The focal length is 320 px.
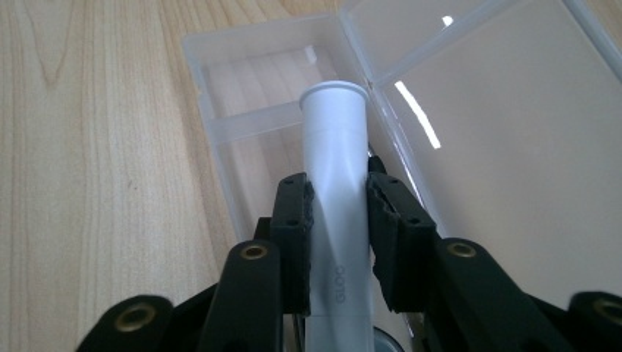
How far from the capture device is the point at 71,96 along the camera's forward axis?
5.43 inches

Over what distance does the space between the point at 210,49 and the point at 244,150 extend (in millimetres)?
56

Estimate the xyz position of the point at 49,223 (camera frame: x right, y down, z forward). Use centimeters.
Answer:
(-10.0, 1.8, 12.1)

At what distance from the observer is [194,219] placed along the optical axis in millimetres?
129

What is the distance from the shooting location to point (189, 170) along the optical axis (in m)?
0.14

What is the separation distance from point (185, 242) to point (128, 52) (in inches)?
3.73

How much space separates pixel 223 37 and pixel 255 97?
38 mm

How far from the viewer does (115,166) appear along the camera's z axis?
0.431 feet

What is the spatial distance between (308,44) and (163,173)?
0.313ft

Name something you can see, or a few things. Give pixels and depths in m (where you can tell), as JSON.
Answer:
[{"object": "box", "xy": [242, 122], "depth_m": 0.146}, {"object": "white plastic tube", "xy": [336, 154]}]

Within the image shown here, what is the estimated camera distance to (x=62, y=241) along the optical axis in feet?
0.39

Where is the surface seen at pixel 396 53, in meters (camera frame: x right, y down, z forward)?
(0.037, -0.053, 0.137)

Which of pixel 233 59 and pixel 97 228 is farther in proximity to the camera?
pixel 233 59

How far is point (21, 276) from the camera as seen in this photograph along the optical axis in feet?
0.38

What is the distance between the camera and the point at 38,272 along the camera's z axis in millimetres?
115

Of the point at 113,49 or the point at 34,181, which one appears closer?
the point at 34,181

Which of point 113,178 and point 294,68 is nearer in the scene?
point 113,178

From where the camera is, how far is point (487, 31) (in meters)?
0.12
